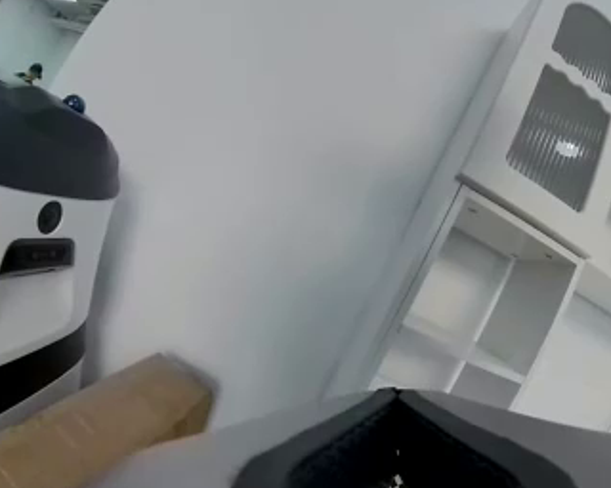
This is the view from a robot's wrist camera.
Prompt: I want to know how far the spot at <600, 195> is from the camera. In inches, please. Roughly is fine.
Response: Estimated at 13 inches.

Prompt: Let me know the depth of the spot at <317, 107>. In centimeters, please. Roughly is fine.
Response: Roughly 69 centimeters.

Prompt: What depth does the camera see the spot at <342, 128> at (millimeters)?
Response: Estimated at 677 millimeters.

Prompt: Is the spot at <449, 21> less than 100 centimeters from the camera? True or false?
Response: true

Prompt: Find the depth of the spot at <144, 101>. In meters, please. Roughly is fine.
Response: Maybe 0.78 meters.

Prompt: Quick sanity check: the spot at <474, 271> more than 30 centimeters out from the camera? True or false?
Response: true

